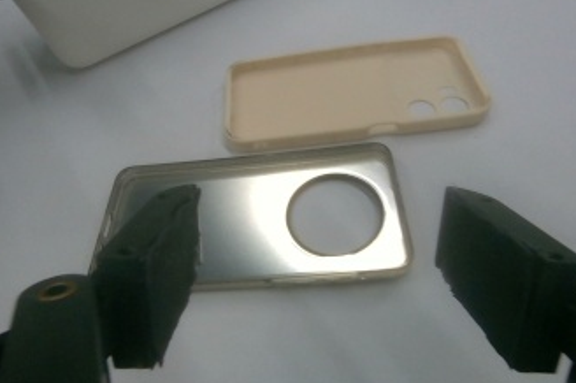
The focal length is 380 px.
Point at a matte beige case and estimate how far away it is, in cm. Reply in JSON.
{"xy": [353, 92], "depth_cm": 26.3}
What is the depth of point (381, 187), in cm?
21.8
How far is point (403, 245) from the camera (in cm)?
19.7
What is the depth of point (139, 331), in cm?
6.9
